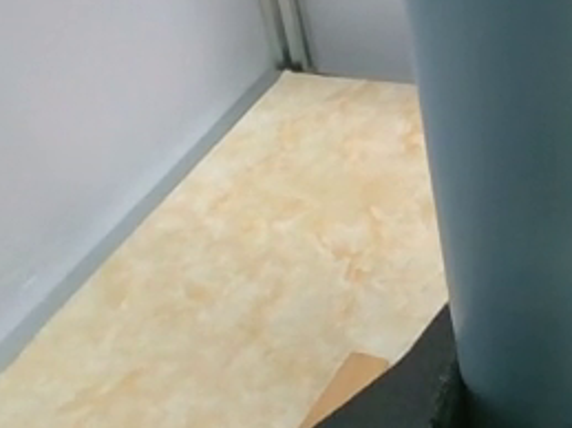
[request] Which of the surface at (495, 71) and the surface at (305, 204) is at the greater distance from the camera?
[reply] The surface at (305, 204)
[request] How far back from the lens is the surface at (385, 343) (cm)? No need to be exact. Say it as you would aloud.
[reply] Fifty-nine centimetres
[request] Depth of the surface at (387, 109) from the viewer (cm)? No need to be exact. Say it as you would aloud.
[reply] Eighty-one centimetres
